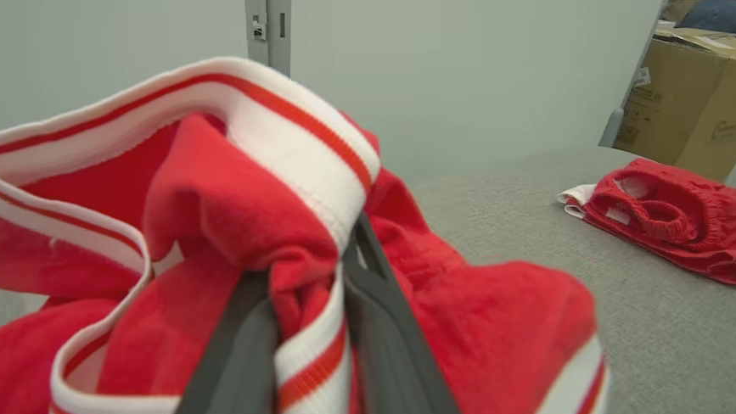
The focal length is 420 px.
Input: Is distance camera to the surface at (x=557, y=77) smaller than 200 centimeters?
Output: yes
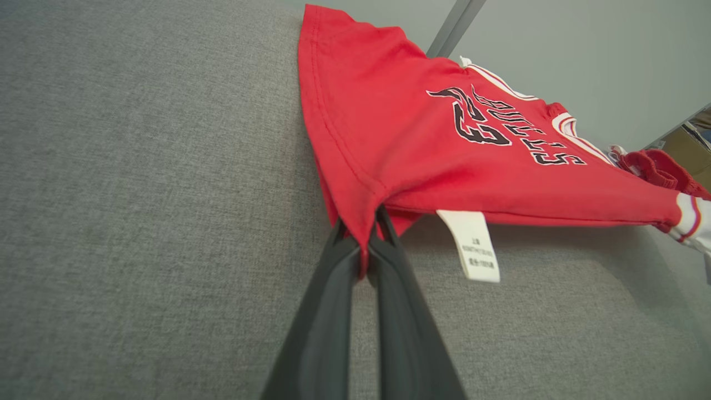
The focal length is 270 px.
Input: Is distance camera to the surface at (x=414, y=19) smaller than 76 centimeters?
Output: yes
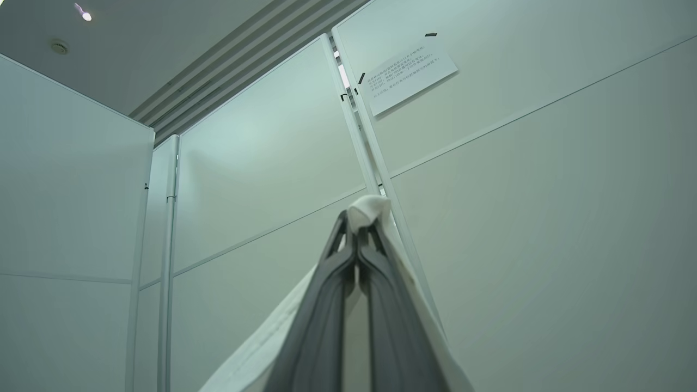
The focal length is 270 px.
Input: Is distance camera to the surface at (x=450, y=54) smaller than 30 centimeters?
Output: no
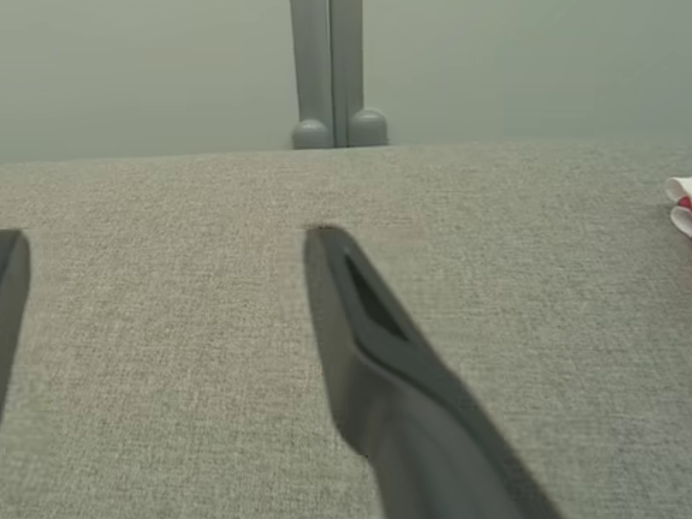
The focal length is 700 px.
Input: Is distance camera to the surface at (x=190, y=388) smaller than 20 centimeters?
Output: no
